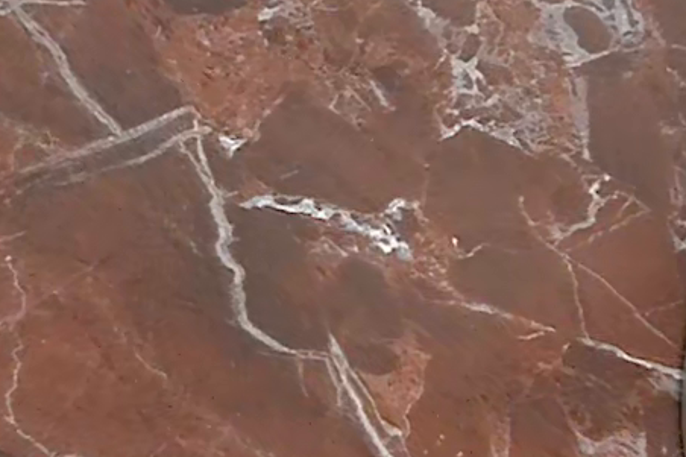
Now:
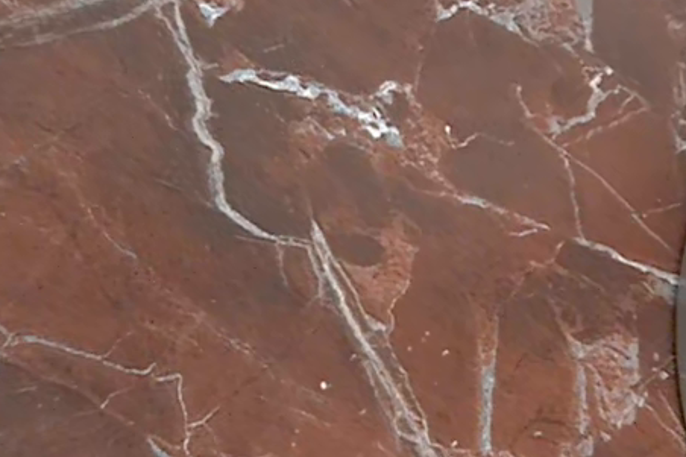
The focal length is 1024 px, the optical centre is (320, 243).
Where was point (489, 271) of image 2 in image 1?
[498, 374]
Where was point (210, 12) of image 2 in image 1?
[229, 144]
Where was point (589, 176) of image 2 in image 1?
[591, 279]
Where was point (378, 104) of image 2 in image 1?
[388, 220]
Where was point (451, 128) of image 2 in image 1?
[457, 239]
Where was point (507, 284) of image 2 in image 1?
[516, 386]
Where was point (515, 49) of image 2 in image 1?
[516, 162]
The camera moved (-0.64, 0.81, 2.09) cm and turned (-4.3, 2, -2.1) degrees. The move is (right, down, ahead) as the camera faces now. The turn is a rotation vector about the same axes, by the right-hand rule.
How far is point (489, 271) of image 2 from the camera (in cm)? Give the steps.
In image 1: (498, 374)
Lens distortion: small, but non-square pixels can throw off triangulation
Depth by eye ≈ 29.9 cm
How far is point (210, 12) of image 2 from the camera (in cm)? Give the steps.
In image 1: (229, 144)
Lens distortion: small, but non-square pixels can throw off triangulation
Depth by eye ≈ 29.5 cm
